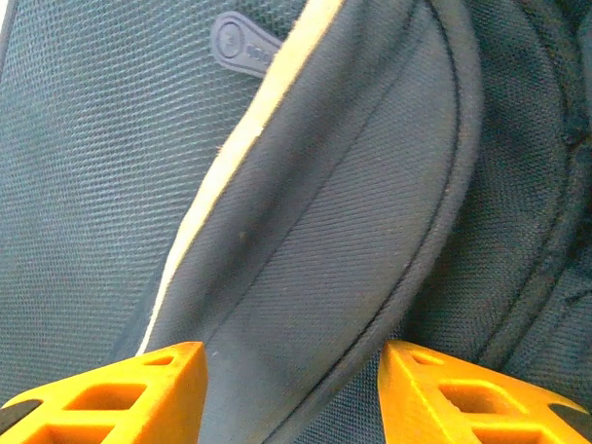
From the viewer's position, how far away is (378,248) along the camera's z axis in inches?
3.38

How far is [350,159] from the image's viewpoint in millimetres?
87

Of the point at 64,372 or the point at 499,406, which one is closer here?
the point at 499,406

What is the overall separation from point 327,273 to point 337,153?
28 mm

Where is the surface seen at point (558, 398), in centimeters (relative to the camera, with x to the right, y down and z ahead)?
(4.5, 3.0, 6.6)

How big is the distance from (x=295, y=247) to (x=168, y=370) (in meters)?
0.040

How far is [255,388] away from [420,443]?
0.169ft

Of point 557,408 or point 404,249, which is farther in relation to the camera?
point 404,249

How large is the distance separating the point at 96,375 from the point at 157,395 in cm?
1.6

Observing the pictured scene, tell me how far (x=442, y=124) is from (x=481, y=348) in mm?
49

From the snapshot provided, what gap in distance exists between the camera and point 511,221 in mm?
82

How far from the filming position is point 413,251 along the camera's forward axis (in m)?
0.083

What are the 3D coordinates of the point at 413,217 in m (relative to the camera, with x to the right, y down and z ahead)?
(0.025, -0.001, 0.082)

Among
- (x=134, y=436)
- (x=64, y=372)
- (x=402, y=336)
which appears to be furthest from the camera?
(x=64, y=372)

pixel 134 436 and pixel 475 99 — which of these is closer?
pixel 134 436

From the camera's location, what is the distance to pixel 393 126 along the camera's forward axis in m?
0.082

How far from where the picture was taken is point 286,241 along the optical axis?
9.6 centimetres

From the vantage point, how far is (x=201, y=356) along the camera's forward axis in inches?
3.51

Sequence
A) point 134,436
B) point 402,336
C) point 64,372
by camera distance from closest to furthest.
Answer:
point 134,436, point 402,336, point 64,372

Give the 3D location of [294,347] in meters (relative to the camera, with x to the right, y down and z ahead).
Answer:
(0.000, 0.032, 0.098)

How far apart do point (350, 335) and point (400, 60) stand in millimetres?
62

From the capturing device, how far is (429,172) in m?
0.080

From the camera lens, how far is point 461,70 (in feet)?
0.248
